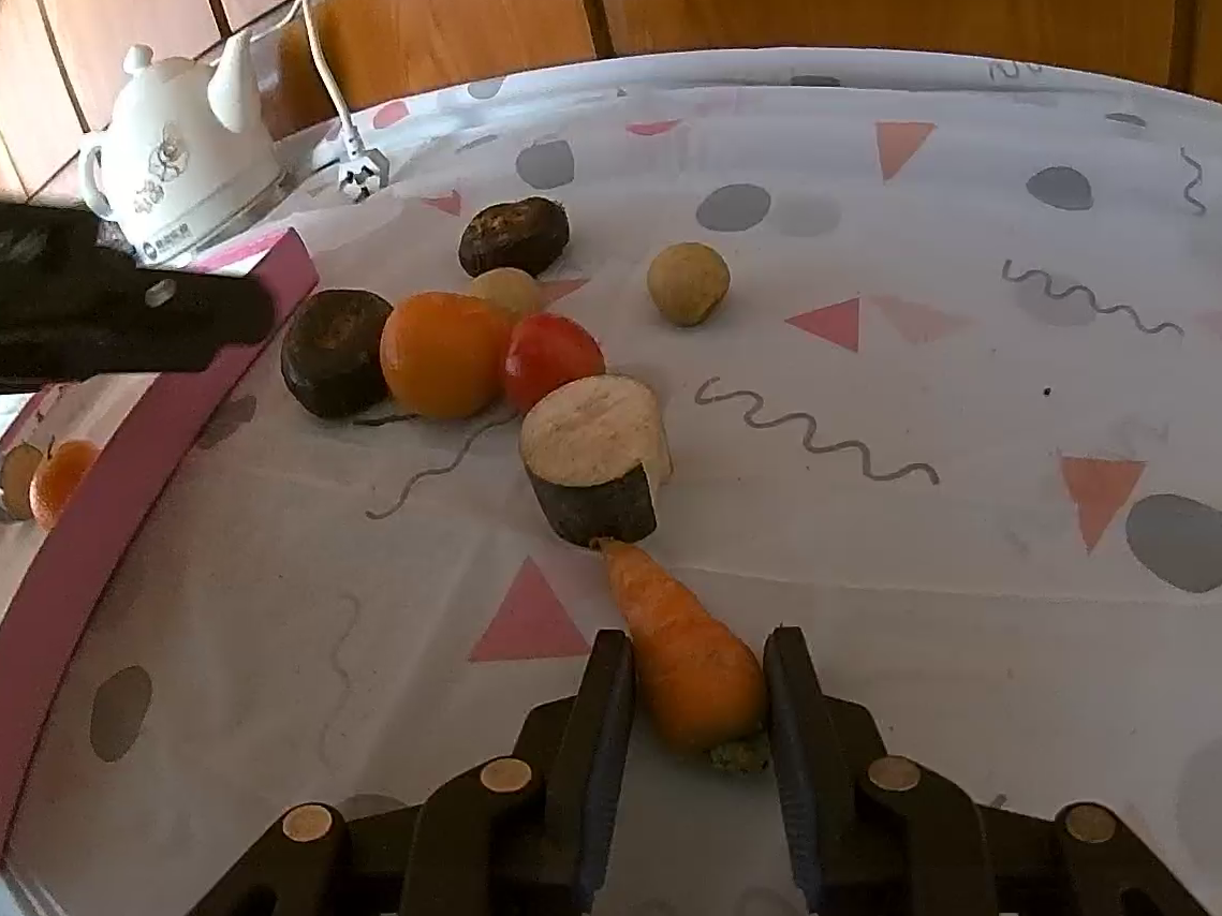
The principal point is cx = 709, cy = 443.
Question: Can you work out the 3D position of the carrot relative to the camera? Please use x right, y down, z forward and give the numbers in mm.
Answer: 1, 36, 106

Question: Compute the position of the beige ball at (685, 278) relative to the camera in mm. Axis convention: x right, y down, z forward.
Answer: -3, -58, 194

